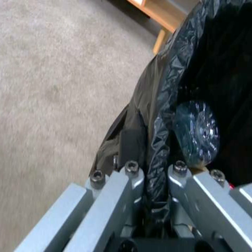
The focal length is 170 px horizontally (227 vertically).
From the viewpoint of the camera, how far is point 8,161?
0.484m

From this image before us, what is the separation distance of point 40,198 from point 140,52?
0.791 meters

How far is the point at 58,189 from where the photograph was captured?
0.494 meters

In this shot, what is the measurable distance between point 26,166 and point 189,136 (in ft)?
1.578

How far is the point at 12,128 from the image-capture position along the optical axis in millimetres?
534

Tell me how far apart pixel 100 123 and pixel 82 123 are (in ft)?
0.226

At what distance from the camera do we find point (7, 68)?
635 mm

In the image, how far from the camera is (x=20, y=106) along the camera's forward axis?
1.900 feet

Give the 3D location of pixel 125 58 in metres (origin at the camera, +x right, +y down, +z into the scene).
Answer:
(-0.004, -0.273, 0.923)

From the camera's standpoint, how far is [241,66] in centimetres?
16.6

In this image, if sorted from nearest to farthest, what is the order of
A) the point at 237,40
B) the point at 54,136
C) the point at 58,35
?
1. the point at 237,40
2. the point at 54,136
3. the point at 58,35

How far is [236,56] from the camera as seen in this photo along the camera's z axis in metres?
0.161

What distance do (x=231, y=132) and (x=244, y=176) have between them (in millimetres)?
44

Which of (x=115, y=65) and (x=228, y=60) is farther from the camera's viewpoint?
(x=115, y=65)

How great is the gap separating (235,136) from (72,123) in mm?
528

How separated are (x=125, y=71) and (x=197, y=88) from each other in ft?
2.328

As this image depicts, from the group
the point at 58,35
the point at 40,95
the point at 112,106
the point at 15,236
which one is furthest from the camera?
the point at 58,35

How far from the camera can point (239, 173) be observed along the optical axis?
0.204 meters

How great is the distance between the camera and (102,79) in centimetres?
78.1

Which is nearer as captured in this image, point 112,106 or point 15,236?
point 15,236

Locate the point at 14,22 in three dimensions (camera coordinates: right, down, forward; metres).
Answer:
(-0.499, -0.349, 0.767)

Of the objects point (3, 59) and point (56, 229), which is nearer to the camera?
point (56, 229)

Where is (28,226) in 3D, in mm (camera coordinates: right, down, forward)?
(-244, 190, 428)
